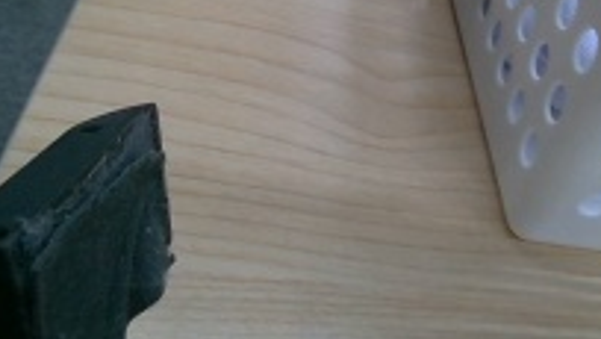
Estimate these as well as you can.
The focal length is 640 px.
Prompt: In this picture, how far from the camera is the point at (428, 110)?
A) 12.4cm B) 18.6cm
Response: B)

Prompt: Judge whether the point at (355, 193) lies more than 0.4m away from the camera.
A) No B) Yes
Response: A)

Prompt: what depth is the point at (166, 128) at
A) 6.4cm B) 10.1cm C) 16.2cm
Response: C)

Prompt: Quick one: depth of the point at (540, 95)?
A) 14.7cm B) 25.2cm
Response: A)

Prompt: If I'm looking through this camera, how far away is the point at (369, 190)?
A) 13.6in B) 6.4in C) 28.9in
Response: B)

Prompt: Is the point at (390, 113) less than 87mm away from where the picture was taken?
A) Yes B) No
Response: B)

